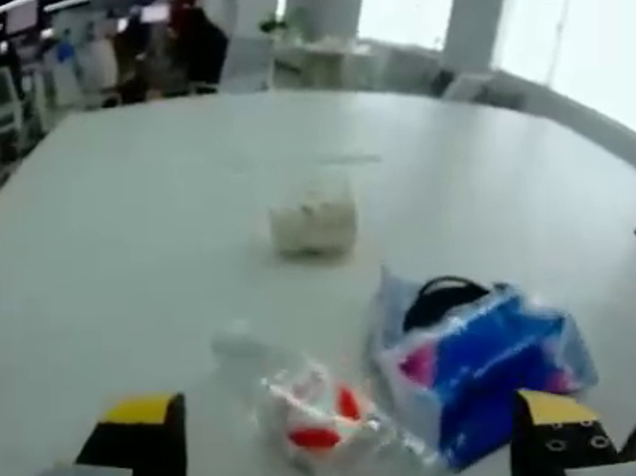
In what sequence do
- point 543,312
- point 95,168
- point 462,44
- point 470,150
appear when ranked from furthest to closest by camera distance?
1. point 462,44
2. point 470,150
3. point 95,168
4. point 543,312

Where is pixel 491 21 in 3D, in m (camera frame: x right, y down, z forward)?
(1.449, -1.909, 2.245)

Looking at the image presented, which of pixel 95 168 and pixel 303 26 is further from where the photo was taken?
pixel 303 26

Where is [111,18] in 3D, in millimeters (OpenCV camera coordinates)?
(-1904, -1991, 2194)

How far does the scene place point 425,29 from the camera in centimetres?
303.2

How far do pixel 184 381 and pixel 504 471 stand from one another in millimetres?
243

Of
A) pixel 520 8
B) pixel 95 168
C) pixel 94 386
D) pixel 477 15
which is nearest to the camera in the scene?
pixel 94 386

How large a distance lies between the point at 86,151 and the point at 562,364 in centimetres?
82.6

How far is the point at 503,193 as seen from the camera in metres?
0.554

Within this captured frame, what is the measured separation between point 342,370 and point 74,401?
216 millimetres

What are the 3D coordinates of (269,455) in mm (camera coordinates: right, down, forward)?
(-34, 139, 186)

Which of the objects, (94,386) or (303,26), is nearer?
(94,386)

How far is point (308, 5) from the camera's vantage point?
4.854 meters

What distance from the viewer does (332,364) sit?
251mm

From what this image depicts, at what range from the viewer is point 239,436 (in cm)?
19.5

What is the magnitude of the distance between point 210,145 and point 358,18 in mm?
4437

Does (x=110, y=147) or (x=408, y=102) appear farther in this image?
(x=408, y=102)

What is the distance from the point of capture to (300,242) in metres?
0.341

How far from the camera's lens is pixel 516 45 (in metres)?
2.159

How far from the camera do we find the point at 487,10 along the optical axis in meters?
2.245

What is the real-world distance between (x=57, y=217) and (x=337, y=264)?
39.9cm

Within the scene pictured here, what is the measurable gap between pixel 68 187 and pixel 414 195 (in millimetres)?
567

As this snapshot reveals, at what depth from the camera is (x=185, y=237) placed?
0.371m
